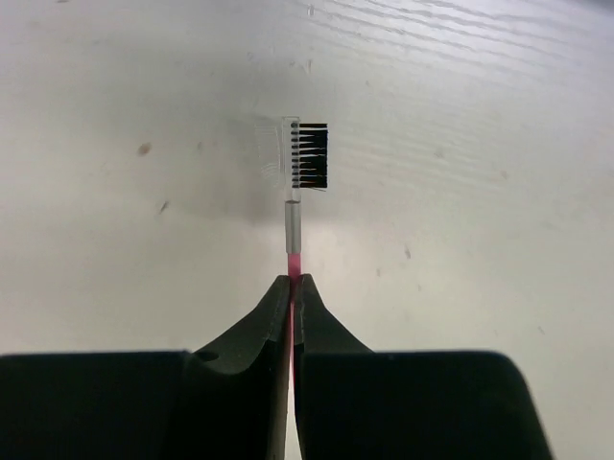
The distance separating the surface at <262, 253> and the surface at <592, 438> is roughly 25.7 cm.
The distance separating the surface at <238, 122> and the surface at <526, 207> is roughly 14.0 cm.
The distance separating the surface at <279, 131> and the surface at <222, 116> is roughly 2.5 cm.
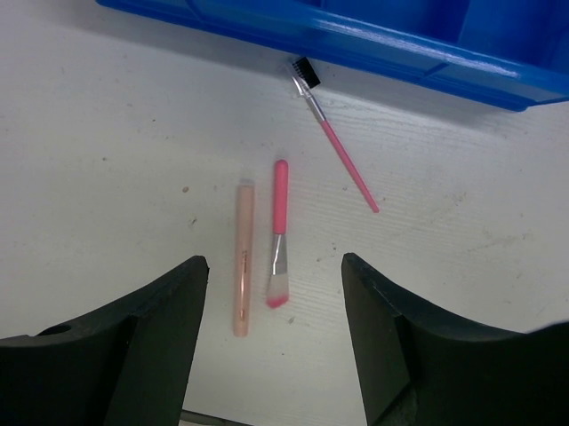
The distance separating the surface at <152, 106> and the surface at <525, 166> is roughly 29.8 cm.
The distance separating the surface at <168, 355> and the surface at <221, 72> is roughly 22.5 cm.
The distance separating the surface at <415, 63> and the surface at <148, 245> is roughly 24.4 cm.
